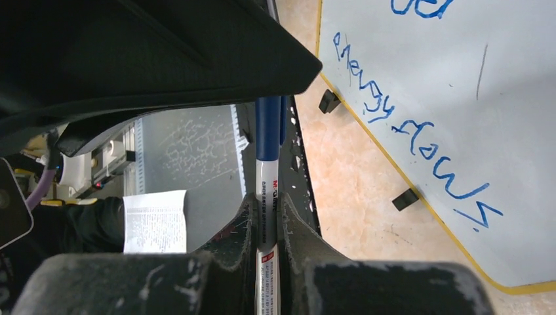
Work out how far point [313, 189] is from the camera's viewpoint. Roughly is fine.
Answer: About 39 centimetres.
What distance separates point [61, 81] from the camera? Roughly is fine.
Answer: About 8 centimetres.
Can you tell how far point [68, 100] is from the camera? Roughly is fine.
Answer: About 8 centimetres.
